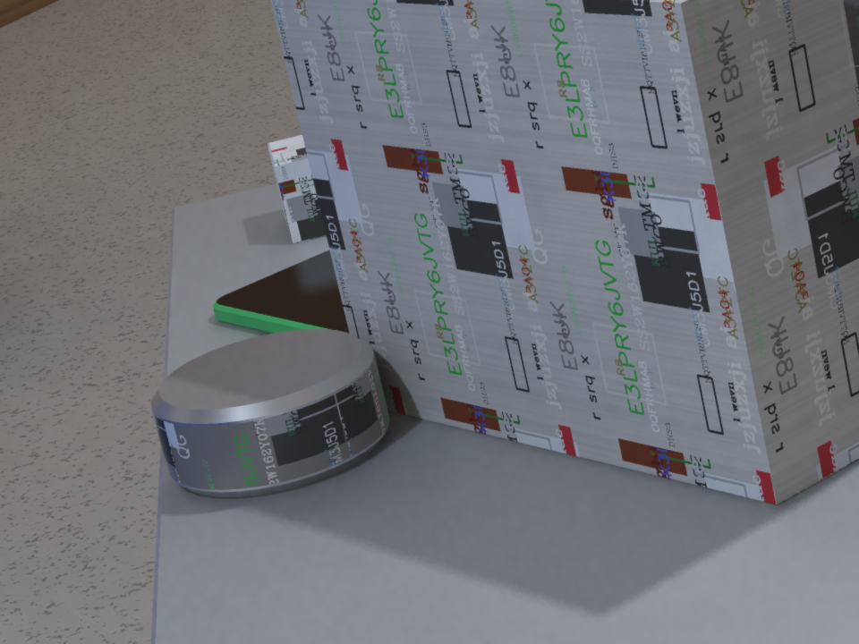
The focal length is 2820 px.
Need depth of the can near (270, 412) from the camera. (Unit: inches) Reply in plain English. By my estimate, the can near (270, 412) is 39.6 inches from the camera.
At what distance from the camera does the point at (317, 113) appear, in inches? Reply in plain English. The distance between the lens and the point at (317, 113) is 40.8 inches.
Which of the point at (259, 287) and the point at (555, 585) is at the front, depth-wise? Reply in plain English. Between the point at (259, 287) and the point at (555, 585), the one closer to the camera is the point at (555, 585).
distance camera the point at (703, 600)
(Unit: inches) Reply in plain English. The point at (703, 600) is at a depth of 33.7 inches.
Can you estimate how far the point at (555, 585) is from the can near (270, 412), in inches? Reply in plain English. Straight-line distance, the can near (270, 412) to the point at (555, 585): 6.3 inches.
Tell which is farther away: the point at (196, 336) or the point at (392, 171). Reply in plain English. Comparing the point at (196, 336) with the point at (392, 171), the object at greater depth is the point at (196, 336).
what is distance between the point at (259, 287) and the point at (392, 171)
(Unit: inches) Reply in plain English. The direct distance between the point at (259, 287) and the point at (392, 171) works out to 9.2 inches.
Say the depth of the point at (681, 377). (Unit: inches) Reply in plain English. The camera sees the point at (681, 377) at a depth of 36.4 inches.
